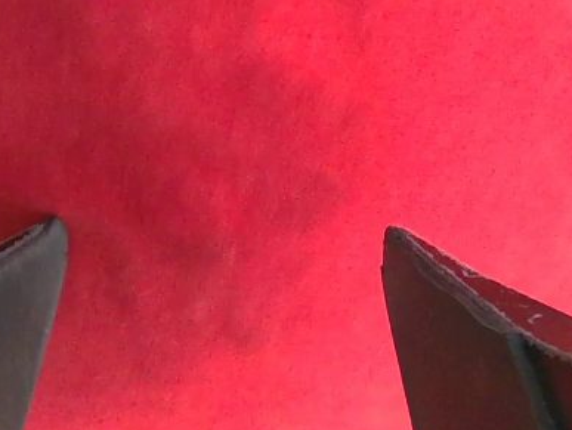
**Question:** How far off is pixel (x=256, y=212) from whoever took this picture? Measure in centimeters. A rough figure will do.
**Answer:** Around 18 cm.

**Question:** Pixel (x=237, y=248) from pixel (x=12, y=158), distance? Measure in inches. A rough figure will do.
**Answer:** About 3 in.

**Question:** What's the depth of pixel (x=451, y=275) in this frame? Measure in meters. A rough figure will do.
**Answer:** Approximately 0.11 m.

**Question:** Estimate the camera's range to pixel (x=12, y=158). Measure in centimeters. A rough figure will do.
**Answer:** Roughly 13 cm.

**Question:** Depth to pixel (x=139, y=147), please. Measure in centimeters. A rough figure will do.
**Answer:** Estimated at 15 cm.

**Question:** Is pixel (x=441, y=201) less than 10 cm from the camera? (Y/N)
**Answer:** N.

